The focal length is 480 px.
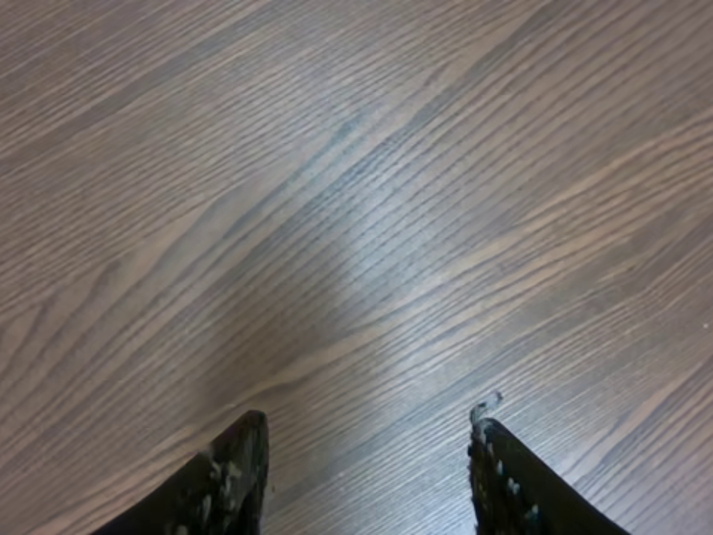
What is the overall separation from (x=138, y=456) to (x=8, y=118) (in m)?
0.235

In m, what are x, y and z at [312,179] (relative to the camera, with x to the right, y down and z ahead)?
(-0.029, -0.060, 0.328)

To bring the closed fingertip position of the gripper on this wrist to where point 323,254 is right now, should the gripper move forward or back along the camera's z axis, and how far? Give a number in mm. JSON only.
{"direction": "forward", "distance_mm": 234}

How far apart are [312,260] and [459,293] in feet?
0.342

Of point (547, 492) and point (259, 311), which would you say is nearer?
point (547, 492)

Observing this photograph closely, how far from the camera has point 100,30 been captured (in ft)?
1.044

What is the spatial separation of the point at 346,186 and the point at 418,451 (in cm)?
19.0

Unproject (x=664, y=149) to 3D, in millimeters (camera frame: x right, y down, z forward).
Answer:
(225, -86, 340)

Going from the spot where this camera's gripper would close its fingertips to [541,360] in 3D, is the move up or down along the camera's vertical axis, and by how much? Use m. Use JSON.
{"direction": "down", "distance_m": 0.033}

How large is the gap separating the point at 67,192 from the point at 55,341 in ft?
0.318

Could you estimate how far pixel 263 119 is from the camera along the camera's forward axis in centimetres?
32.5

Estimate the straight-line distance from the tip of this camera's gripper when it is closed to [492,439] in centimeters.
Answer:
2.5

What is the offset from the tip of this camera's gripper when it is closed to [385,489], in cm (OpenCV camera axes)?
(1.7, 12.1, 24.0)

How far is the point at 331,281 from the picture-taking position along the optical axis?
33.0 centimetres

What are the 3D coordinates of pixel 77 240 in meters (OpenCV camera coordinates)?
(-0.181, -0.018, 0.320)

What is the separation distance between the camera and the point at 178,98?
0.322 metres

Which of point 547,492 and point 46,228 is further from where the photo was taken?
point 46,228

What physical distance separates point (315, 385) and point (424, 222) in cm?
13.4

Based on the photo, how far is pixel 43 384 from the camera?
321 millimetres

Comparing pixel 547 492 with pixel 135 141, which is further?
pixel 135 141

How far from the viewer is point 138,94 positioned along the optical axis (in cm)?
32.0

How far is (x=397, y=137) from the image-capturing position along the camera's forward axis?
12.99 inches

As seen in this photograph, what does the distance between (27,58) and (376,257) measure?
0.259 m

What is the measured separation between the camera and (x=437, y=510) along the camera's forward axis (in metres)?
0.338

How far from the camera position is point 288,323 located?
329mm
